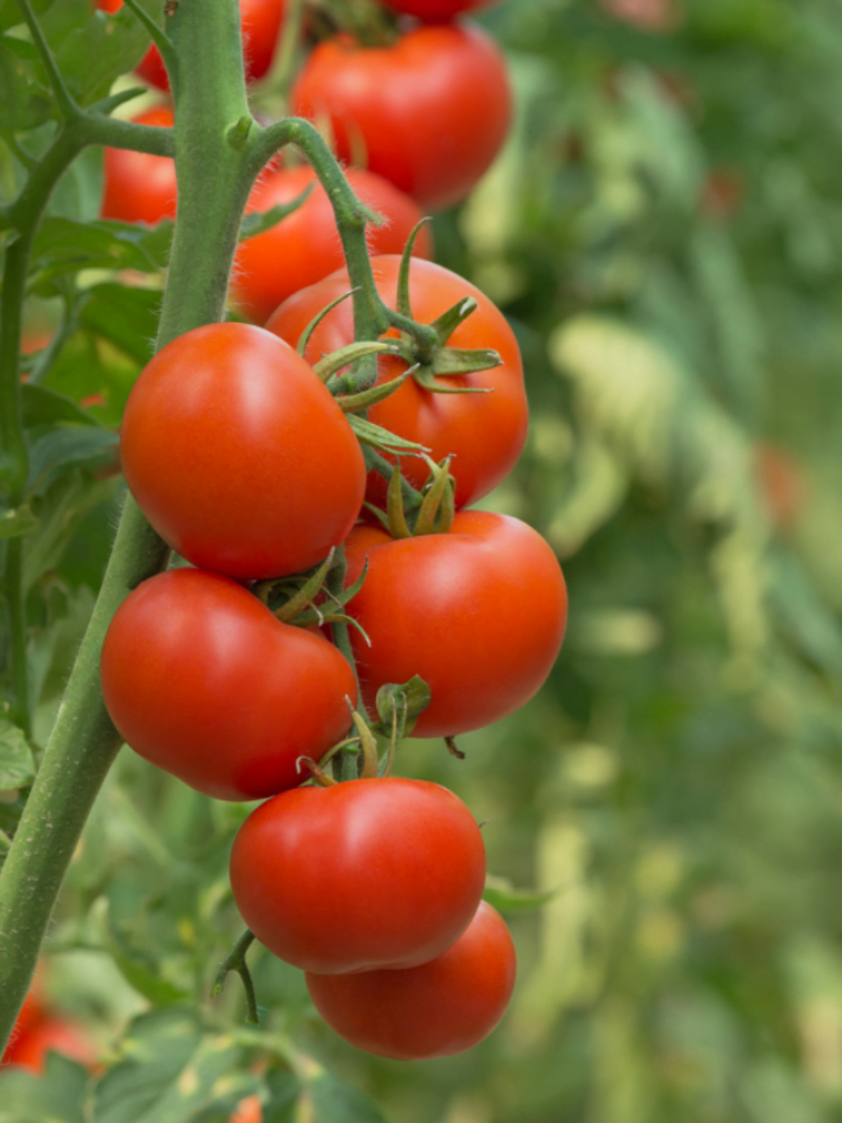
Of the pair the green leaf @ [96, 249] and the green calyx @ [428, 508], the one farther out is the green leaf.
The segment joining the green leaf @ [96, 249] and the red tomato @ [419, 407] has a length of 15.7 cm.
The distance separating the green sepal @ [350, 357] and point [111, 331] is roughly 24.9 cm.
